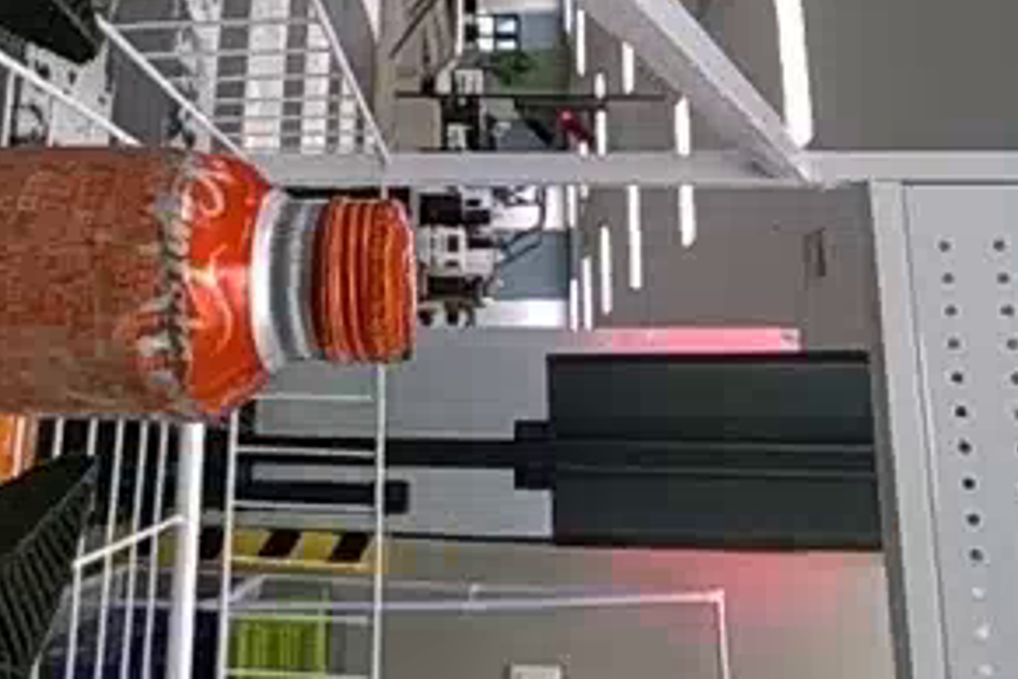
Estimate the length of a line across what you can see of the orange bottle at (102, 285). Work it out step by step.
Physical size ≈ 5.5 cm
Edges: (99, 412), (107, 153)
Apparent size = √((107 - 99)² + (412 - 153)²) = 259 px
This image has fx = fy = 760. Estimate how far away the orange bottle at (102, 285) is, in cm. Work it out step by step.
Distance from the camera = focal length × physical size / apparent size = 760 × 5.5 / 259 = 16.1 cm
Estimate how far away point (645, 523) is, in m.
1.264
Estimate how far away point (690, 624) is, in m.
1.806
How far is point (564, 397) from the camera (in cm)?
133.8
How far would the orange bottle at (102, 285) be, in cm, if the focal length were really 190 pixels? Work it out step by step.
Distance from the camera = focal length × physical size / apparent size = 190 × 5.5 / 259 = 4.0 cm
